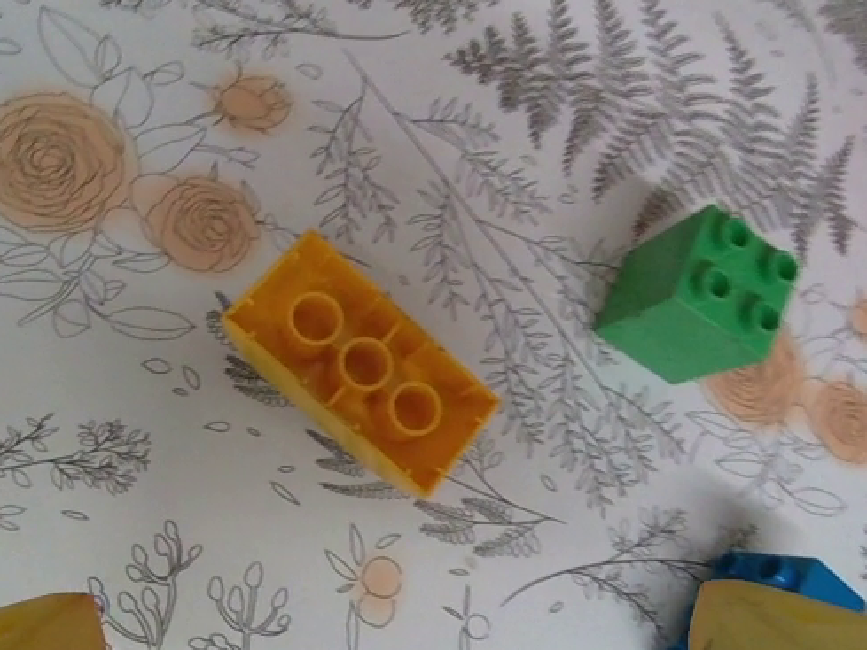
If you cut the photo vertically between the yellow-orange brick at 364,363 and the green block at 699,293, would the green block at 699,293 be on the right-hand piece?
Yes.

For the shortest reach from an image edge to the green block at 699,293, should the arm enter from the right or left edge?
Right.

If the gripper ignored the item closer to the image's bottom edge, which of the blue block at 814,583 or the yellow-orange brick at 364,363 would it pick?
The yellow-orange brick.

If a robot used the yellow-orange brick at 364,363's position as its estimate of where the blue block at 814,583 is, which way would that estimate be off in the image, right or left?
Left.

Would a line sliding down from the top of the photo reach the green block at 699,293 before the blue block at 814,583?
Yes.

